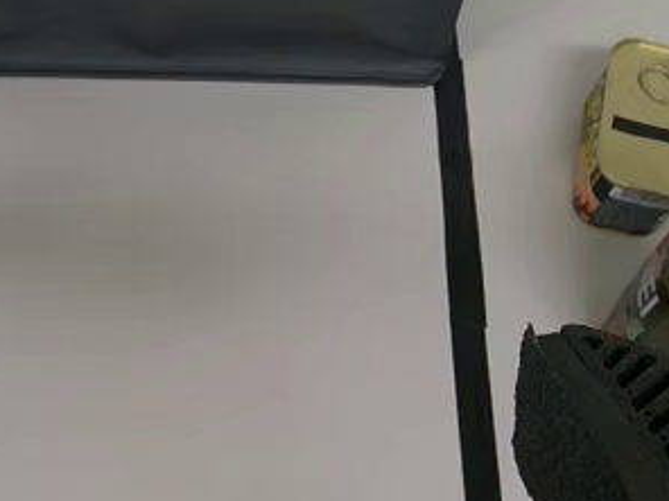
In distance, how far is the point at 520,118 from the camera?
1.803 ft

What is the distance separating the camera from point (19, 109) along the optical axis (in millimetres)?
528

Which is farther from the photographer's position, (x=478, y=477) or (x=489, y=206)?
(x=489, y=206)

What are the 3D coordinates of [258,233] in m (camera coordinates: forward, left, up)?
(0.499, 0.043, 0.009)

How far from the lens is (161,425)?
44.3cm

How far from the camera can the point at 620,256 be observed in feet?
1.668

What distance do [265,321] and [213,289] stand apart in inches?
1.33

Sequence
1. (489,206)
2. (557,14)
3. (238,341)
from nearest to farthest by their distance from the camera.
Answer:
1. (238,341)
2. (489,206)
3. (557,14)

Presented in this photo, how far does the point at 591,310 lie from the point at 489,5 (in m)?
0.219

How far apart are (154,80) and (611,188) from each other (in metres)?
0.273

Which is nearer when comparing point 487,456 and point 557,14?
point 487,456

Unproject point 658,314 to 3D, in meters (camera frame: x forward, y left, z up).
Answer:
(0.396, -0.141, -0.029)

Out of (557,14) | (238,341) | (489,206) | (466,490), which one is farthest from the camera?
(557,14)

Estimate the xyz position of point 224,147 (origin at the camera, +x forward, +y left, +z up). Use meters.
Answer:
(0.524, 0.065, 0.060)

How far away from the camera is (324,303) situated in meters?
0.482

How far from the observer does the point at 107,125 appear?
0.526 meters

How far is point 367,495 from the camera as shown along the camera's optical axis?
1.425 ft

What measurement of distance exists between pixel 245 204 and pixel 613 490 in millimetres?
432

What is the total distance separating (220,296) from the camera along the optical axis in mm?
479

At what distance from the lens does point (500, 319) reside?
485 mm

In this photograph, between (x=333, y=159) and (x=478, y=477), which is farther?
(x=333, y=159)

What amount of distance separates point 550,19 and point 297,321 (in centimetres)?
27.0

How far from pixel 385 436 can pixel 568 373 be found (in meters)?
0.357
